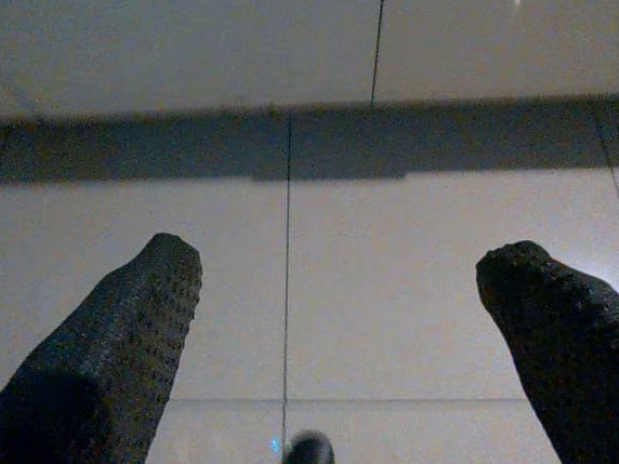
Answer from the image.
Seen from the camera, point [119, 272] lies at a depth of 82 millimetres.
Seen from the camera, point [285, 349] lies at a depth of 691 millimetres.
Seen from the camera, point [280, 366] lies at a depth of 682 millimetres.
